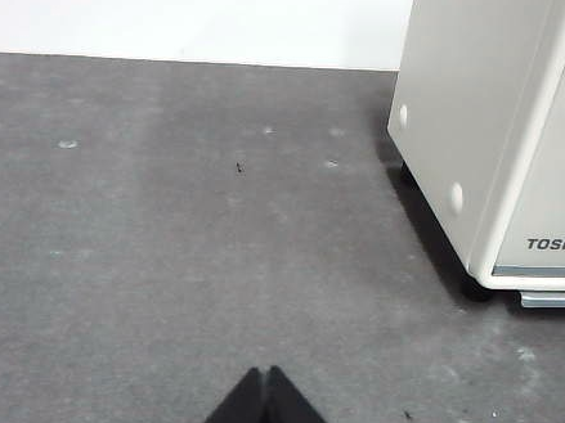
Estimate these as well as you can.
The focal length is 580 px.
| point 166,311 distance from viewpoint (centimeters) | 31.7 |
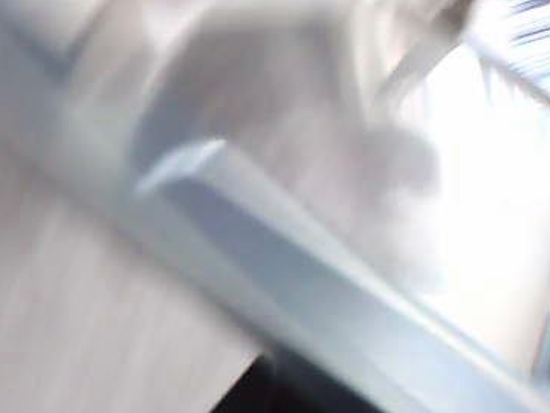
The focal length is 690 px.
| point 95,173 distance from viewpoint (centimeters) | 20.4 |
